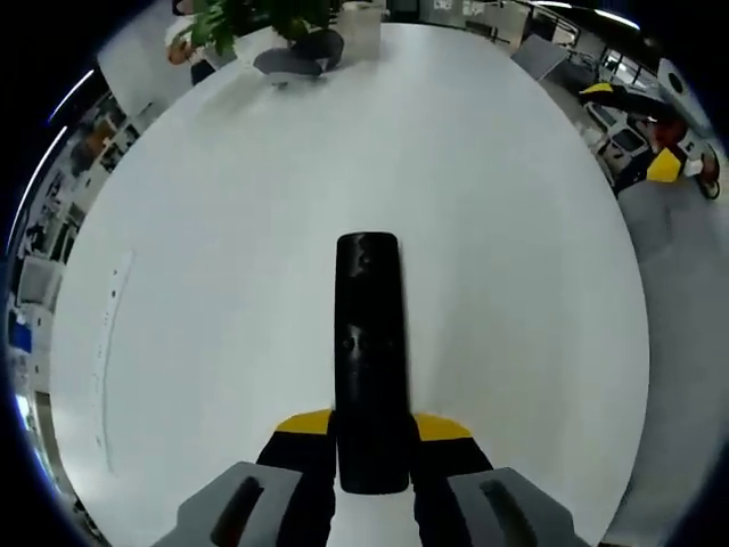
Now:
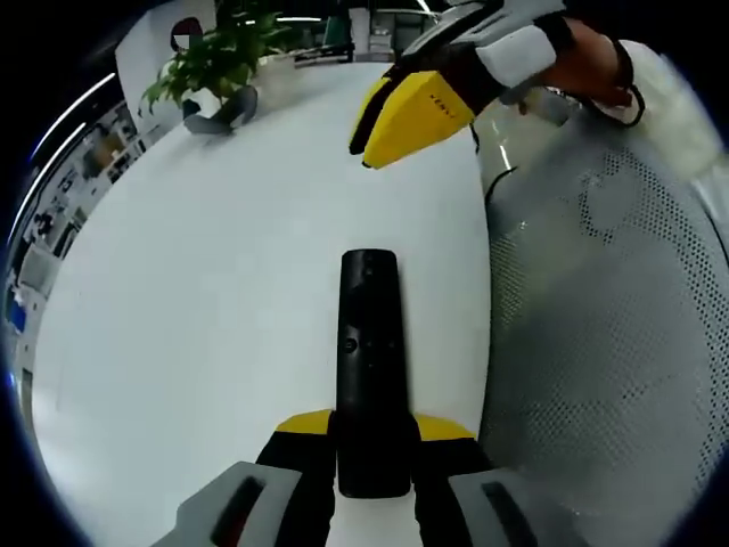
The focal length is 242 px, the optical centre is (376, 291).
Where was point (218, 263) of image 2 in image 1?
[475, 239]
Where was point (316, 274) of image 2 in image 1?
[573, 257]
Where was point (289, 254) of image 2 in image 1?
[547, 236]
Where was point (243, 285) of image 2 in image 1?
[524, 267]
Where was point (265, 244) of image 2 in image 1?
[519, 221]
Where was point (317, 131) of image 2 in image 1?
[455, 94]
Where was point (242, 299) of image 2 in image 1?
[531, 282]
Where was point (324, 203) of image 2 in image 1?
[539, 185]
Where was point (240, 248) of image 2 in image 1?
[494, 223]
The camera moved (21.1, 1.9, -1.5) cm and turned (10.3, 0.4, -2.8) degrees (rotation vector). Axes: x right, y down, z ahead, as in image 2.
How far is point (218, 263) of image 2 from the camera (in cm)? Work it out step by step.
In image 1: (475, 239)
Lens distortion: too large to triangulate
Depth by eye ≈ 17.9 cm
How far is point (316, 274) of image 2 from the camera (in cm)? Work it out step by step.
In image 1: (573, 257)
Lens distortion: too large to triangulate
Depth by eye ≈ 17.1 cm
